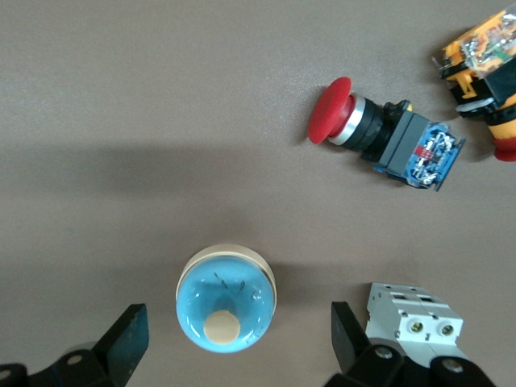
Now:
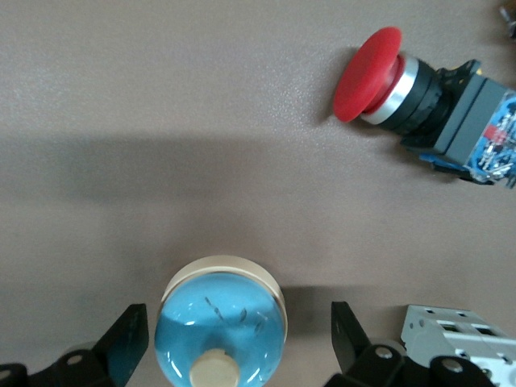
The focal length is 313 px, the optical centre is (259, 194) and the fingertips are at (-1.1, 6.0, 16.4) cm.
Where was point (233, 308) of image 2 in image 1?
[235, 281]
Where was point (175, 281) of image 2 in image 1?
[191, 263]
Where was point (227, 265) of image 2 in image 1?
[231, 251]
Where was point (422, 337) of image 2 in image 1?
[380, 305]
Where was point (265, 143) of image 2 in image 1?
[258, 158]
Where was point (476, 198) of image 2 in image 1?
[421, 199]
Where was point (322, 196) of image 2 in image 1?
[302, 198]
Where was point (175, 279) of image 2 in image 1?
[191, 261]
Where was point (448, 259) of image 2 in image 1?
[402, 246]
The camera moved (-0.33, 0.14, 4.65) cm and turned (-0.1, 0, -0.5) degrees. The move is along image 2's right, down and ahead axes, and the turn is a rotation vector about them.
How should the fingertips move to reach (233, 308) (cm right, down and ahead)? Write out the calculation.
Match in image 1: (235, 281)
Lens distortion: small
With the camera's turn undone = (235, 281) rotated by (0.1, 0, 0.5) degrees = (234, 280)
Parallax in y = 280 - 308 = -28 px
Pixels from centre = 280 - 194 = 86 px
Depth = (focal length * move down - pixels from centre * move ahead) / parallax = (313 * 0.14 - 86 * 4.65) / (-28) = (43.82 - 399.9) / (-28) = -356.08 / (-28) = 12.7 cm
Right of the camera = (x - centre x) * depth / focal length = (233 - 259) * 12.7 / 313 = -1.1 cm
Down from the camera = (y - centre y) * depth / focal length = (308 - 194) * 12.7 / 313 = 4.6 cm
From the fingertips = (right, down, depth) - fingertips = (-1.1, 4.6, 12.7) - (-1.1, 6.0, 16.4) = (0.0, -1.4, -3.7) cm
Would closing now pinch that exact spot? maybe
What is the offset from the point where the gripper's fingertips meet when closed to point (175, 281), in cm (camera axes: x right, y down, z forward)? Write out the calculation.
Match in image 1: (191, 263)
Lens distortion: small
With the camera's turn undone = (191, 263) rotated by (0.1, 0, 0.5) degrees = (190, 262)
Parallax in y = 262 - 281 = -19 px
Pixels from centre = 262 - 194 = 68 px
Depth = (focal length * move down - pixels from centre * move ahead) / parallax = (313 * 0.14 - 68 * 4.65) / (-19) = (43.82 - 316.2) / (-19) = -272.38 / (-19) = 14.3 cm
Right of the camera = (x - centre x) * depth / focal length = (175 - 259) * 14.3 / 313 = -3.8 cm
Down from the camera = (y - centre y) * depth / focal length = (281 - 194) * 14.3 / 313 = 4.0 cm
From the fingertips = (right, down, depth) - fingertips = (-3.8, 4.0, 14.3) - (-1.1, 6.0, 16.4) = (-2.7, -2.0, -2.1) cm
Would closing now pinch that exact spot? no
